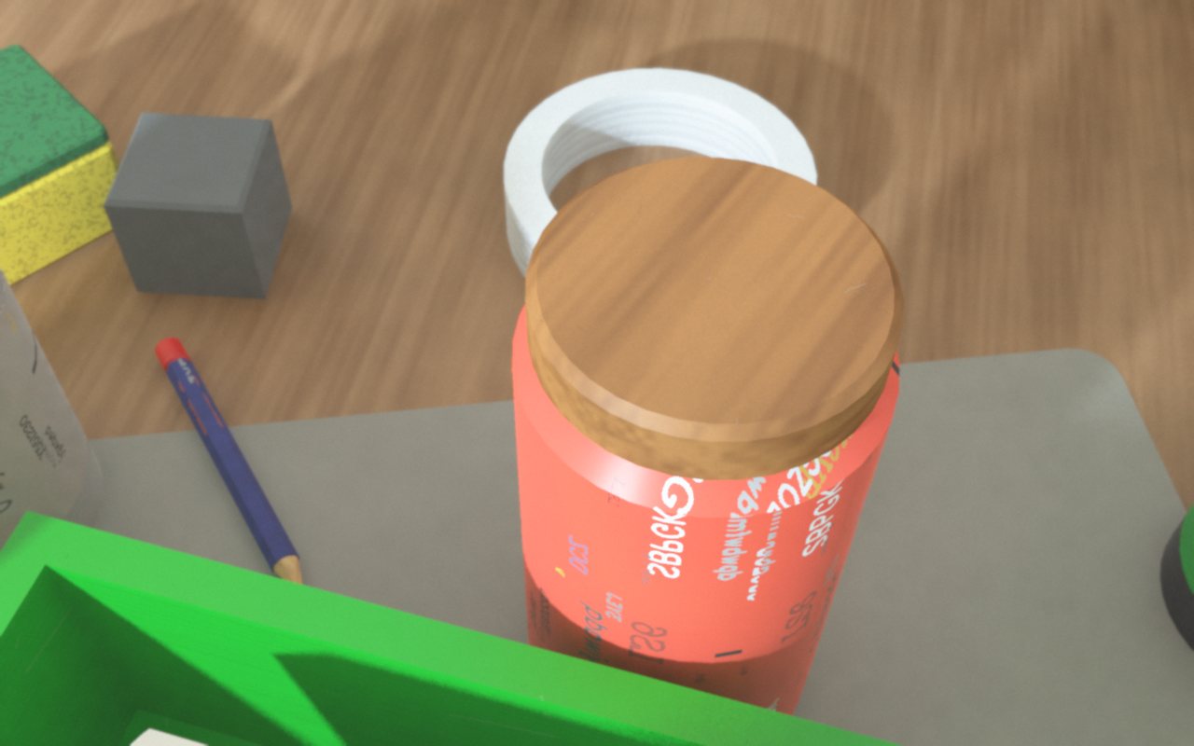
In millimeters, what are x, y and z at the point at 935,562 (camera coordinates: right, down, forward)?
(92, 52, 357)

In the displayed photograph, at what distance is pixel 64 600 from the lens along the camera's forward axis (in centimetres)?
27.9

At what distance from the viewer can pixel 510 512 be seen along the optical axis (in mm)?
365

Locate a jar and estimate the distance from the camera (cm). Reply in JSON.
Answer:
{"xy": [700, 421], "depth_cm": 20.5}

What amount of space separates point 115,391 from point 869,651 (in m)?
0.230

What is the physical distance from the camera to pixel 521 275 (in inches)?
16.54

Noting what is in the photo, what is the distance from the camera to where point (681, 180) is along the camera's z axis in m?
0.238

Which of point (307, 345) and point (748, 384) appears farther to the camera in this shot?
point (307, 345)

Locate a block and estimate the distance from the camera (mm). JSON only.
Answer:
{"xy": [201, 205], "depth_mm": 381}

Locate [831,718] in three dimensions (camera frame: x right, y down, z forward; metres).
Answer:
(0.059, 0.087, 0.329)

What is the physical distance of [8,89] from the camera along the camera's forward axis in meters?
0.412

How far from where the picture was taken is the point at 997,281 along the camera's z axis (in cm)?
42.2

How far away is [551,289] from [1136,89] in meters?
0.344

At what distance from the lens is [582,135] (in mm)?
443

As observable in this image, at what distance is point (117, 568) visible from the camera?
0.878 ft

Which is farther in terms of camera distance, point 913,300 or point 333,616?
point 913,300

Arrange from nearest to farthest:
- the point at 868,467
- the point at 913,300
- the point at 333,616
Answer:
the point at 868,467 → the point at 333,616 → the point at 913,300

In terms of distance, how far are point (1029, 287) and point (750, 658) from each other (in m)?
0.208

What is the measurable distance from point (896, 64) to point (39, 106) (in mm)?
298
